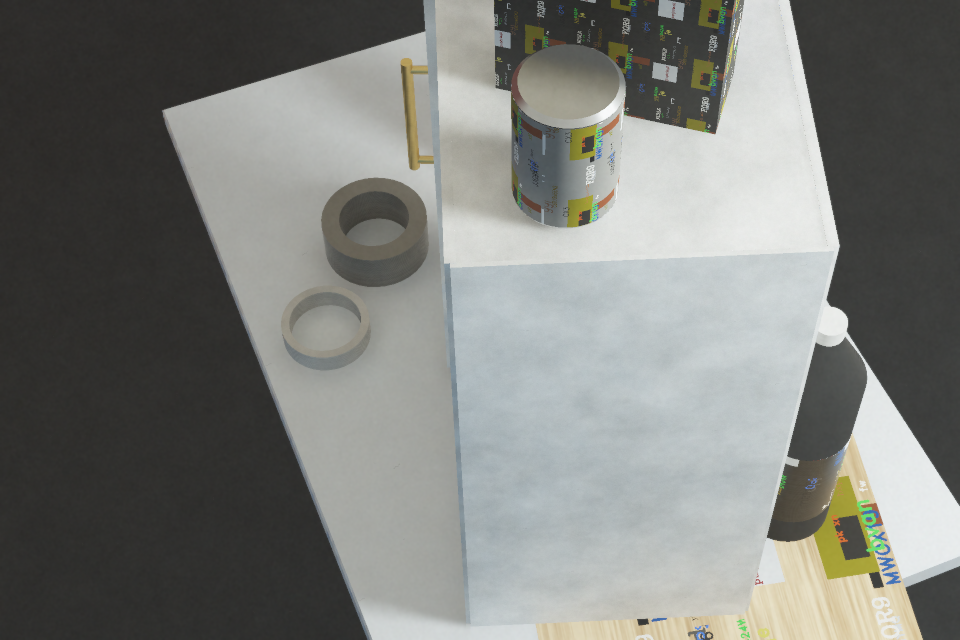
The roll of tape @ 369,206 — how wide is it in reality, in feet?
0.4 feet
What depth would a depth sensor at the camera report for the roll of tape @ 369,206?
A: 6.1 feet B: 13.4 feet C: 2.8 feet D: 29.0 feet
A
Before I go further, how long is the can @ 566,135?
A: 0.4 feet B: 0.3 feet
A
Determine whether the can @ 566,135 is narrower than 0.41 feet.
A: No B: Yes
B
